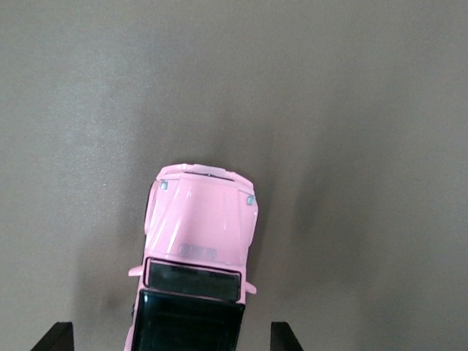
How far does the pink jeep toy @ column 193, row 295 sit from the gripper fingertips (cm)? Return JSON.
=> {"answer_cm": 4.2}
